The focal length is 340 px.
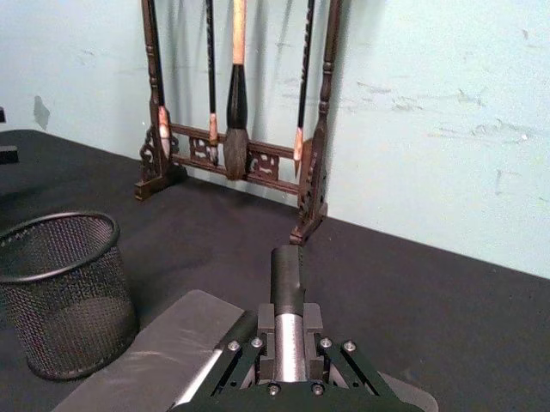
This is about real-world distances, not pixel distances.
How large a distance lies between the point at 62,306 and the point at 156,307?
102 mm

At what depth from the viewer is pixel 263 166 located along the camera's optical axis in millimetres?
435

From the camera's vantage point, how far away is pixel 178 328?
0.959 feet

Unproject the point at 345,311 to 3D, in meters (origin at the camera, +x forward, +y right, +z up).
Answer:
(0.318, 0.068, -0.099)

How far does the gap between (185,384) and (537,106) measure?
0.39m

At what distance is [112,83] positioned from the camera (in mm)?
600

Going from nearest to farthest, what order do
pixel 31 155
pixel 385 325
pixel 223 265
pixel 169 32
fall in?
pixel 385 325 → pixel 223 265 → pixel 169 32 → pixel 31 155

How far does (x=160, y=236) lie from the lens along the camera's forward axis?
0.42 meters

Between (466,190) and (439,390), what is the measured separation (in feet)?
0.72

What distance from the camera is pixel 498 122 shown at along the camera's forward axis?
0.34m

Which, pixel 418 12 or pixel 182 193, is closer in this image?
pixel 418 12

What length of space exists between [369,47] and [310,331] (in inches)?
13.02

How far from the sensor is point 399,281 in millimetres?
358

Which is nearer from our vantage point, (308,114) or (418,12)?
(418,12)

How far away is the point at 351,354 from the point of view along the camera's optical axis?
0.434 ft

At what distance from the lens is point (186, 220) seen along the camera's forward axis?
0.45 meters

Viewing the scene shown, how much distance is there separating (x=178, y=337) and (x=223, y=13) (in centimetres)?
39.6

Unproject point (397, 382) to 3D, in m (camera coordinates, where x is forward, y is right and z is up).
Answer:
(0.254, 0.094, -0.134)

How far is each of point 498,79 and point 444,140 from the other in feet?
0.24

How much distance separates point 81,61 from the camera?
2.027 ft

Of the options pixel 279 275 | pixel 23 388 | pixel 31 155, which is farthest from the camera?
pixel 31 155

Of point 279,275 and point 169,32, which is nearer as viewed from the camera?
point 279,275

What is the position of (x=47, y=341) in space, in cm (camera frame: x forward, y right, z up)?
(22.9, -15.4, -9.3)
